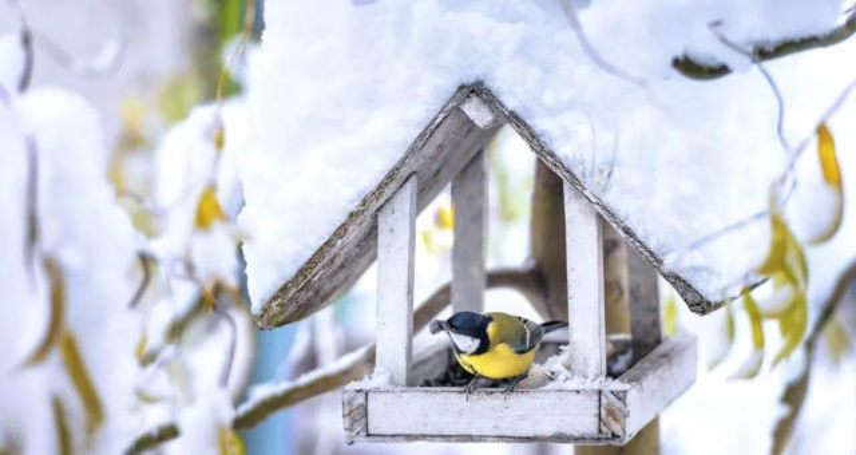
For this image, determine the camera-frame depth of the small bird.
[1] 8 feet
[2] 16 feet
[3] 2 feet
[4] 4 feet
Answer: 4
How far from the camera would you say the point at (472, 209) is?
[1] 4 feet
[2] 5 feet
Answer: 2
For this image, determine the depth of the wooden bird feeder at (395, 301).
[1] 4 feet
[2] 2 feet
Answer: 1
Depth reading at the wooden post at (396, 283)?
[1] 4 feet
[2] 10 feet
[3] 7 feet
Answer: 1
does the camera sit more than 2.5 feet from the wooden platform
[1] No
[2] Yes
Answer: 2
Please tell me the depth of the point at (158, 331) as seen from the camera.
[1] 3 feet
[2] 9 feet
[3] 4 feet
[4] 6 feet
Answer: 4
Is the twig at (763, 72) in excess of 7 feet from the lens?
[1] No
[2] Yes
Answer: 1
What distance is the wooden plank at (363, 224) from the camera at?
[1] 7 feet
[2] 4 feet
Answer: 2
